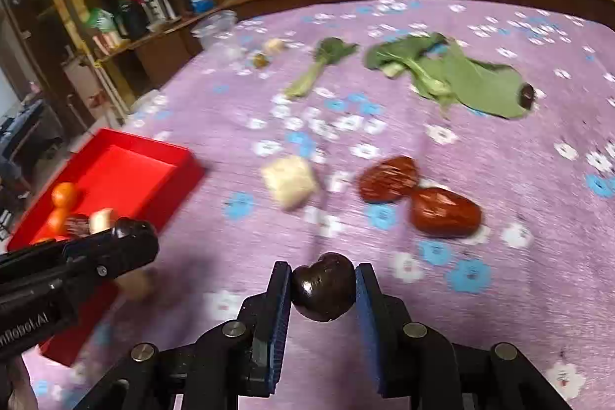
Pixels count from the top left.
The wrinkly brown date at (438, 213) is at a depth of 16.5 cm.
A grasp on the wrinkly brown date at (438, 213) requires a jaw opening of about 2.8 cm.
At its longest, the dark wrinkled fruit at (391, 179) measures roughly 4.2 cm.
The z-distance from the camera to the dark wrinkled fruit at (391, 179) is 19.5 cm.
